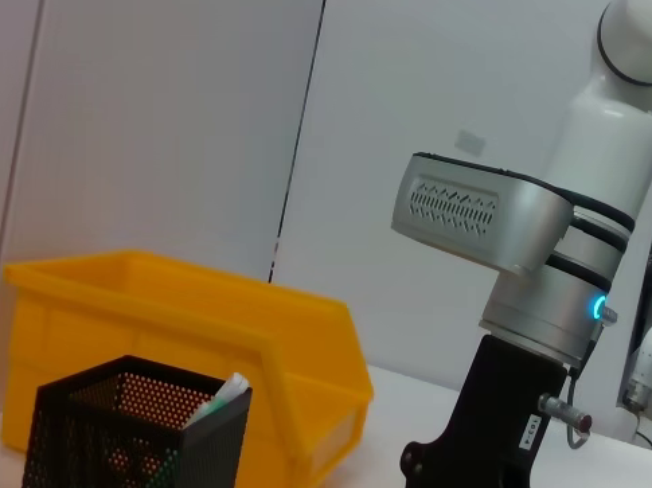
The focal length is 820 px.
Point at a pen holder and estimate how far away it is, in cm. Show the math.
Location: (131, 449)
Edges: (28, 439), (243, 439)
Apparent size = 243 − 28 = 215 px
Physical size ≈ 9.5 cm
Depth = focal length × physical size ÷ apparent size = 820 × 9.5 ÷ 215 = 36.2 cm
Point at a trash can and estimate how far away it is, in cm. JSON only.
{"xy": [184, 323], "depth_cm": 47.9}
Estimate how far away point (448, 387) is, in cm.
88.0
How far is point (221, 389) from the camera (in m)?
0.389
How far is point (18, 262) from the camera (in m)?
0.565
